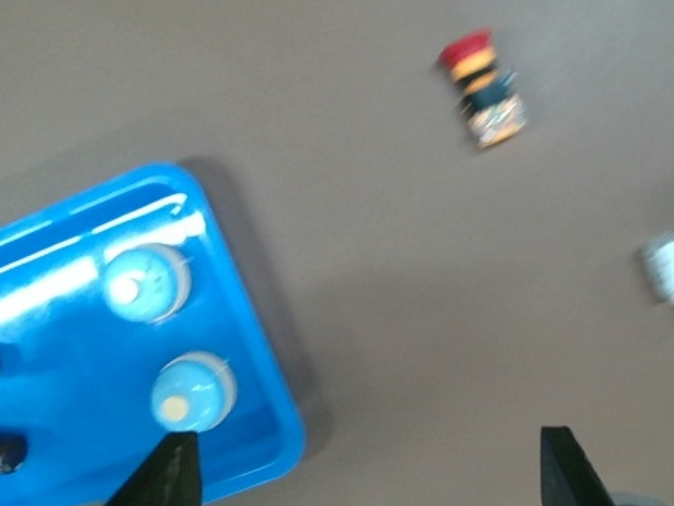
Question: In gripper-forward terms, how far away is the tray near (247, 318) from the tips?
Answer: 0.272 meters.

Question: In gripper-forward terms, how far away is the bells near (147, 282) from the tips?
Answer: 0.272 meters.

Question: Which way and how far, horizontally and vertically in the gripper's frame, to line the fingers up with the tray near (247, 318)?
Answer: Left: 0.107 meters, down: 0.040 meters.

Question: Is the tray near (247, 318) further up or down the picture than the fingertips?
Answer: Up.

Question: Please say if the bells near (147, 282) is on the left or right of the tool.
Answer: Left.

